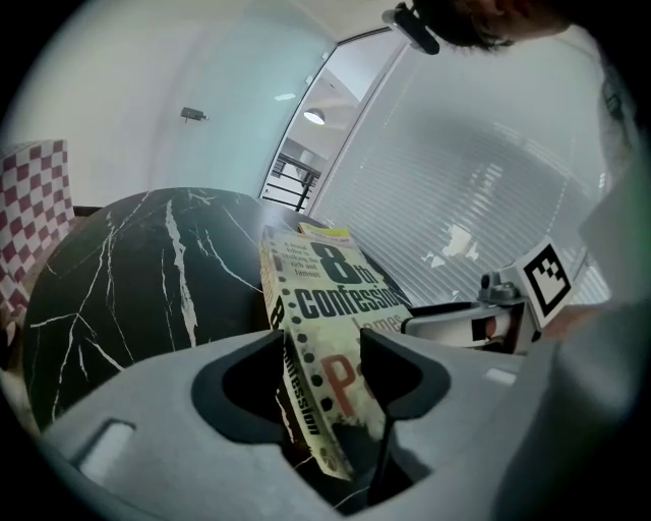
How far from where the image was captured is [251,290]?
0.20 meters

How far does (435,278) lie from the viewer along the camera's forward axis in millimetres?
491

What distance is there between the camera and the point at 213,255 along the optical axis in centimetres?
21.6

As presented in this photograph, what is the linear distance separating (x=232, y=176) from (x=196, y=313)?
4.280 feet

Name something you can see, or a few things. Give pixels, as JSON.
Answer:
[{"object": "paperback", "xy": [327, 289]}]

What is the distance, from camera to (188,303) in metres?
0.14

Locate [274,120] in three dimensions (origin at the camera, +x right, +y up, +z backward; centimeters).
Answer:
(-39.0, 104.2, -89.1)

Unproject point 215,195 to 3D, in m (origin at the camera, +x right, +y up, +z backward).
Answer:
(-0.335, 0.191, -0.387)

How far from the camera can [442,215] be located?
0.47 m

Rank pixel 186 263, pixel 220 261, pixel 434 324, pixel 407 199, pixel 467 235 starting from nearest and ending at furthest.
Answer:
pixel 434 324 → pixel 186 263 → pixel 220 261 → pixel 467 235 → pixel 407 199

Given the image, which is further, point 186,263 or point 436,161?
point 436,161

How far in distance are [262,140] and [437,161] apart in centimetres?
117.6

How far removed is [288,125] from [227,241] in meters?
1.24

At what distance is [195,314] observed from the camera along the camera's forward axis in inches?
5.31

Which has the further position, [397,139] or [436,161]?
[397,139]

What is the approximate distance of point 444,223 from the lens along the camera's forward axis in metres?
0.47

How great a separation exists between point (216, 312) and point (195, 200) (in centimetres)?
33.7

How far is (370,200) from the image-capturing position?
0.65m
